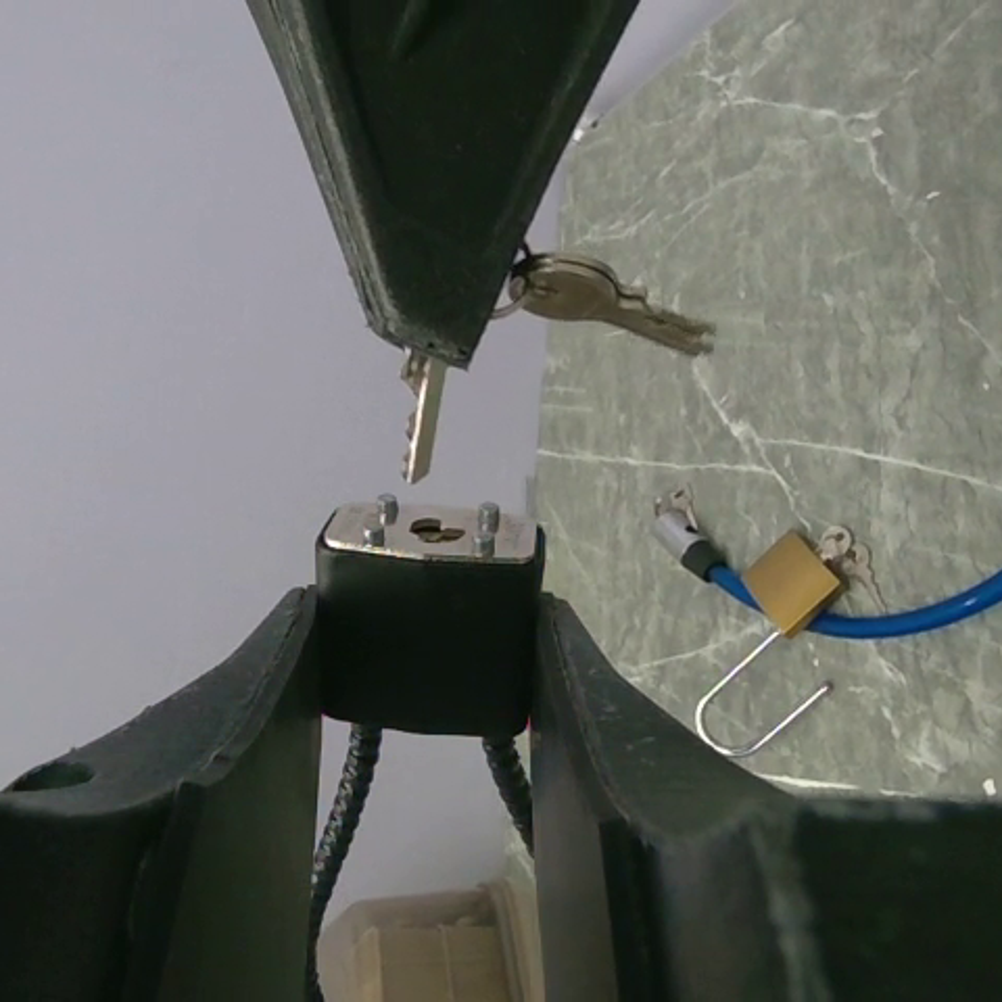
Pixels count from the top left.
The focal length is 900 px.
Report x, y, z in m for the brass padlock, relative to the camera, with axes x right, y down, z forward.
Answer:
(0.186, 0.046, 0.536)
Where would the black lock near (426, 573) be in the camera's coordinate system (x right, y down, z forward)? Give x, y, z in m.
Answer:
(-0.007, 0.009, 0.129)
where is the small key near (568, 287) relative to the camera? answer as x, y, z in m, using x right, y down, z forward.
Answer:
(0.013, -0.031, 0.127)
